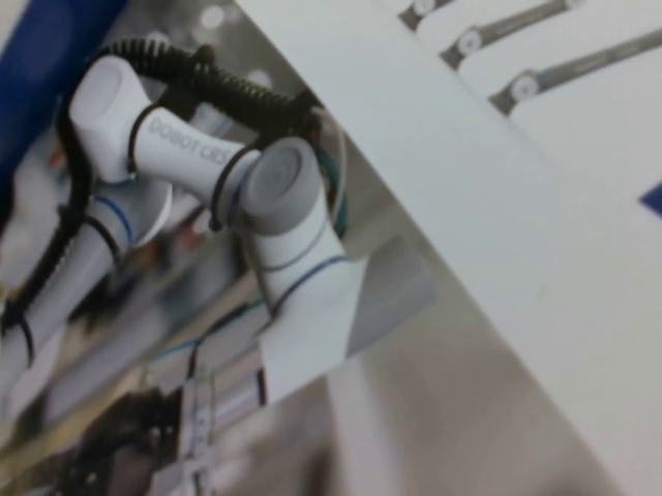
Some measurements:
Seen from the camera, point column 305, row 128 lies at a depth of 14 cm.
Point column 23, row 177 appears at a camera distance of 18 cm.
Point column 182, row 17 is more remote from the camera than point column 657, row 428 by 6 cm.
